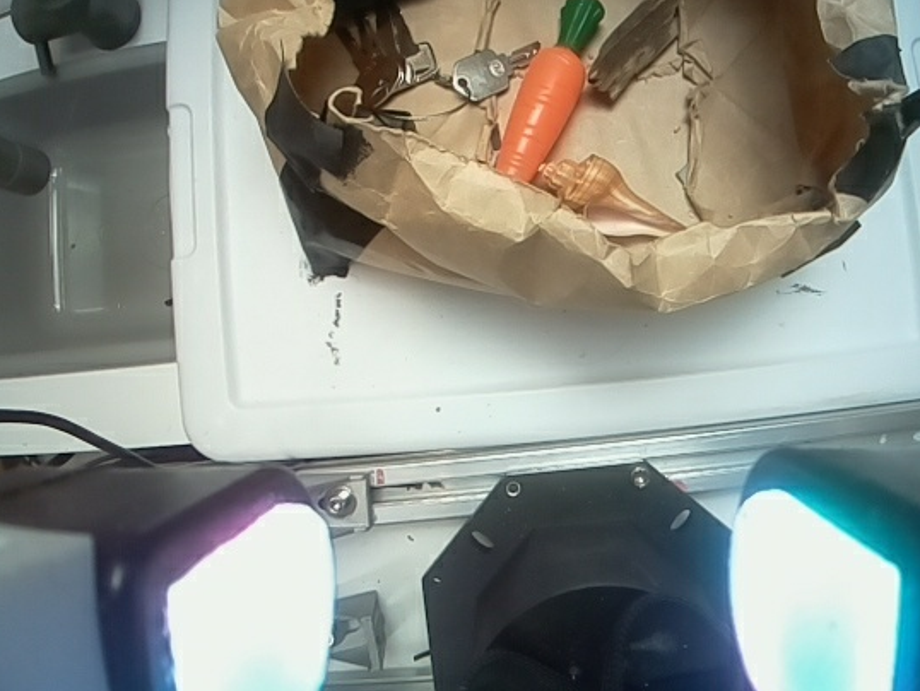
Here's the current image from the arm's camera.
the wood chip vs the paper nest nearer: The paper nest
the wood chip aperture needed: 0.9 in
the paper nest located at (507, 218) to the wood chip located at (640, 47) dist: 6.3 in
